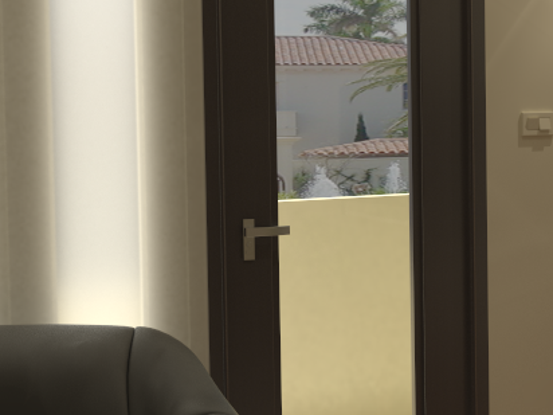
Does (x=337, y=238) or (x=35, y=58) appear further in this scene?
(x=337, y=238)

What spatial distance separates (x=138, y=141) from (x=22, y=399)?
900 millimetres

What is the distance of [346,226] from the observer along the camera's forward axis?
396 centimetres

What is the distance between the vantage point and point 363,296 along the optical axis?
4.00 m

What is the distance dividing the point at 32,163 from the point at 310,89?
96 centimetres

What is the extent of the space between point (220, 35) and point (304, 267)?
2.64ft

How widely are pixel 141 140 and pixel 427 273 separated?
3.62 ft

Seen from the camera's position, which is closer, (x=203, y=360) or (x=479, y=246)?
(x=203, y=360)

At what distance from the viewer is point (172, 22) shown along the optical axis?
3602 millimetres

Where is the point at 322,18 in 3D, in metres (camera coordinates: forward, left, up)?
(3.88, -0.15, 0.62)

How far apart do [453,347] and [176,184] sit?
1148mm

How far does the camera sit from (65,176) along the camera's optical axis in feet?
11.5

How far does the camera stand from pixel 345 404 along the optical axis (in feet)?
13.1

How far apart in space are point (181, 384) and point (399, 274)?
3.42 ft

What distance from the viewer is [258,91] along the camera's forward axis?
3.77 meters

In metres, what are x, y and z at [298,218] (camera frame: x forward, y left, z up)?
(3.89, -0.07, -0.03)

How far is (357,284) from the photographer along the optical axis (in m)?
3.98

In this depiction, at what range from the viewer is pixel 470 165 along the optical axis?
13.3ft

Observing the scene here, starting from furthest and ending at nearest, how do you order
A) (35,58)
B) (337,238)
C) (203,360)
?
(337,238) > (203,360) > (35,58)

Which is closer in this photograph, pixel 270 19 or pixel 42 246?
pixel 42 246

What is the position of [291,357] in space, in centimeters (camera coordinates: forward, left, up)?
(391, -5, -49)

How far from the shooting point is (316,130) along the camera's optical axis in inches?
153

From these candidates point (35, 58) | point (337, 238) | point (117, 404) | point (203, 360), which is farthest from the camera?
point (337, 238)
